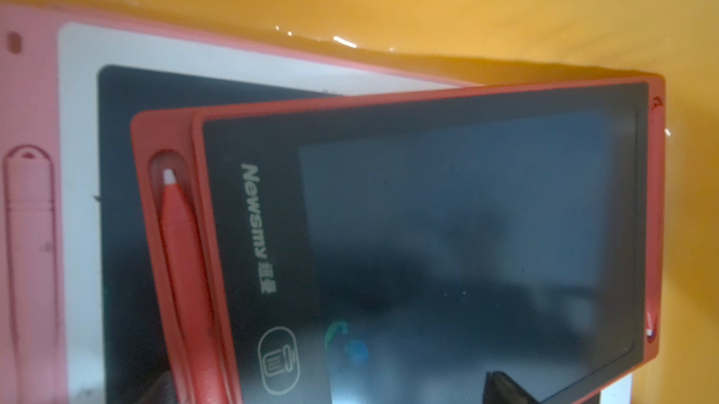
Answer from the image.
(1) The red tablet stays put; if you carried the red stylus there, would you move it right or left across the image?
Solution: right
(2) Does pushing the gripper 7 cm ahead make its fingertips overshoot the red tablet? Return a boolean.
Solution: true
